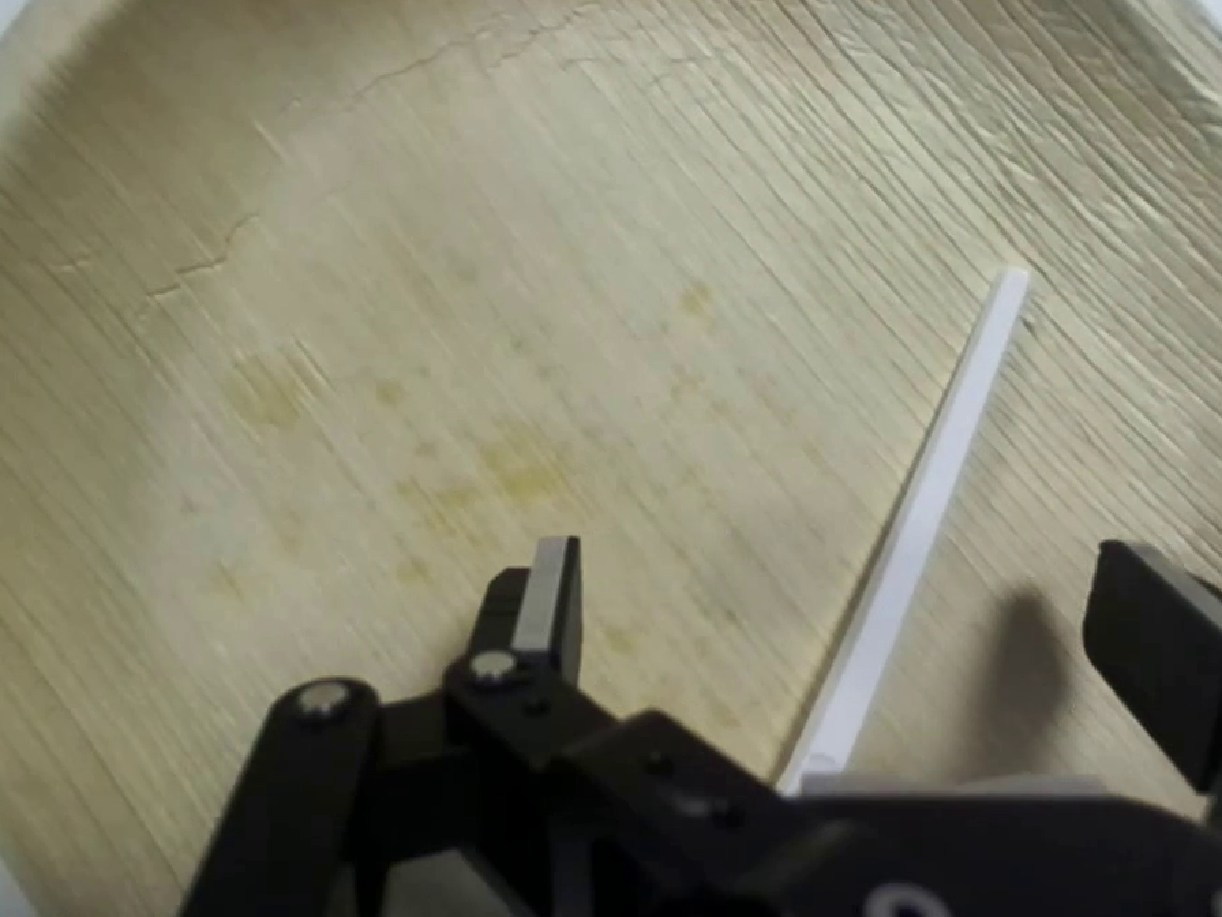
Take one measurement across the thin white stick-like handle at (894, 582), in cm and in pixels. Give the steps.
Real size ≈ 9.9 cm
Edges: (811, 774), (1028, 273)
Apparent size = sqrt((1028 - 811)^2 + (774 - 273)^2) = 546 px
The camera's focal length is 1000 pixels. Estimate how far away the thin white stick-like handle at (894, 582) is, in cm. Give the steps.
Depth = focal length * real size / apparent size = 1000 * 9.9 / 546 = 18.1 cm
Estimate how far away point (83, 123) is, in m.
0.163
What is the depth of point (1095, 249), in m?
0.174
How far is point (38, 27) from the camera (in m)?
0.153
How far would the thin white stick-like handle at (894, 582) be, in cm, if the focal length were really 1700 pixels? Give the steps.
Depth = focal length * real size / apparent size = 1700 * 9.9 / 546 = 30.8 cm
